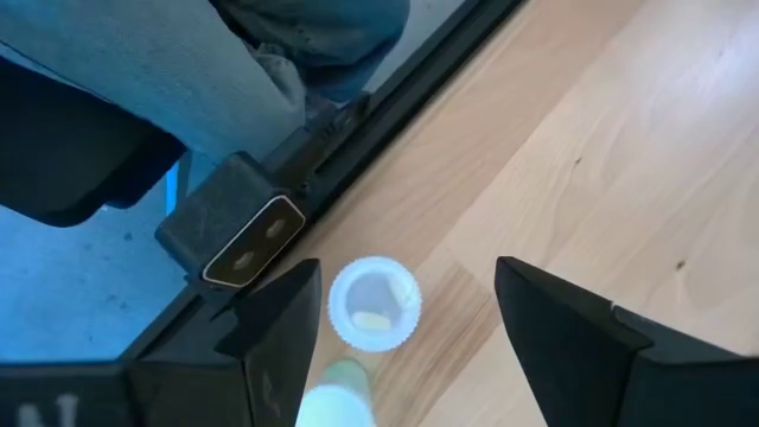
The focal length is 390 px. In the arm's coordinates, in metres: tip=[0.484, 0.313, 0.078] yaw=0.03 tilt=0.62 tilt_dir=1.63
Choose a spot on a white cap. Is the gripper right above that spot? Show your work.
White cap: at (375, 295)
Where the gripper would land: (411, 283)
Offset right in the picture ~ -0.012 m
Offset up in the picture ~ -0.004 m
Picture right, in the arm's axes = (cos(yaw), sin(yaw)) = (cos(0.03), sin(0.03)) = (1.000, 0.030)
Picture up, in the arm's axes = (-sin(yaw), cos(yaw)) = (-0.030, 1.000)
Move = offset right * picture right + offset up * picture up = -0.012 * (1.000, 0.030) + (-0.004) * (-0.030, 1.000) = (-0.012, -0.004) m
New position = tip + move = (0.484, 0.313) + (-0.012, -0.004) = (0.472, 0.309) m
Length of the move = sqrt((-0.012)**2 + (-0.004)**2) = 0.013 m
Lined up (within 0.02 m)? 0.013 < 0.02, so yes
